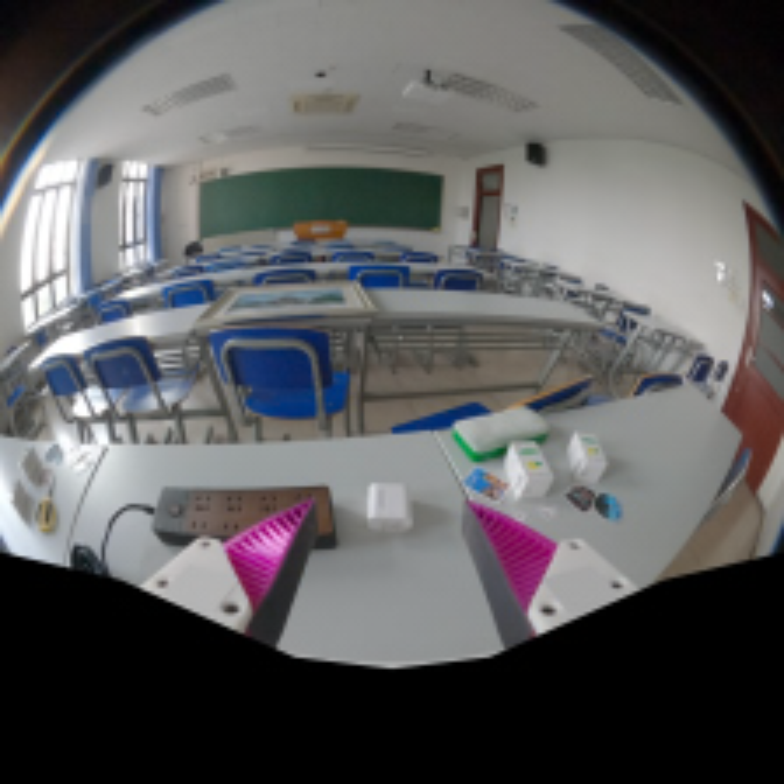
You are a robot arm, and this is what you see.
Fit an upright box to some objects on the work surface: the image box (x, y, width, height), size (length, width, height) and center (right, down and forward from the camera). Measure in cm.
small white box: [368, 483, 45, 49], [4.9, 4.8, 2.6], [-0.3, 13.6, 34.0] cm

